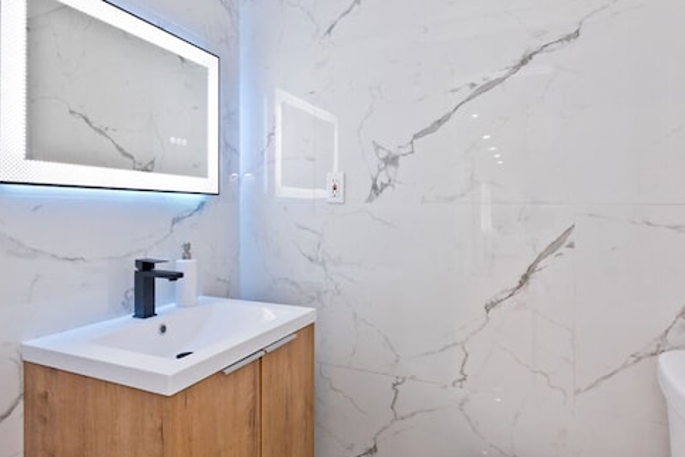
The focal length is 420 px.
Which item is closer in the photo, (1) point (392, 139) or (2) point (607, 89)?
(2) point (607, 89)

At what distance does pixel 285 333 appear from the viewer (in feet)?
4.00

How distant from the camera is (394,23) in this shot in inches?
58.0

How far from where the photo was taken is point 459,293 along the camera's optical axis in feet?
4.56

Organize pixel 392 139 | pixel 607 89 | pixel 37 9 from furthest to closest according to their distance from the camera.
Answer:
1. pixel 392 139
2. pixel 607 89
3. pixel 37 9

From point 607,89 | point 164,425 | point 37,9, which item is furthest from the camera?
point 607,89

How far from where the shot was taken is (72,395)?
2.99 ft

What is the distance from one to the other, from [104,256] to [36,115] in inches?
15.8

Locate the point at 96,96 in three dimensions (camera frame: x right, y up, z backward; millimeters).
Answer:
(-681, 364, -1152)

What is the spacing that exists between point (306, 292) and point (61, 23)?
1.12 meters

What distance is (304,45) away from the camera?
1.62 m

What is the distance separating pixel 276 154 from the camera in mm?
1684

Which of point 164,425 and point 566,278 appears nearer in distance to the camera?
point 164,425

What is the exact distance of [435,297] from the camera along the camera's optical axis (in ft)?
4.66

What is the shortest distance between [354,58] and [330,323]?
0.98 metres

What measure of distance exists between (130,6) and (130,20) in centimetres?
8

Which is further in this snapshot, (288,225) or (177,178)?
(288,225)

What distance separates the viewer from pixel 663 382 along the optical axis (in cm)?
104

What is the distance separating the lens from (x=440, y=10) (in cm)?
141

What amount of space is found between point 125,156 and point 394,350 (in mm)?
1078

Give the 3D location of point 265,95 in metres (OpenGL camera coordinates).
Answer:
(-0.31, 0.54, -1.71)

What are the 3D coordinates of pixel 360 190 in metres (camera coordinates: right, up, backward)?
(0.06, 0.14, -1.53)

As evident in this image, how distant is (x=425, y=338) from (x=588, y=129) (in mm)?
820
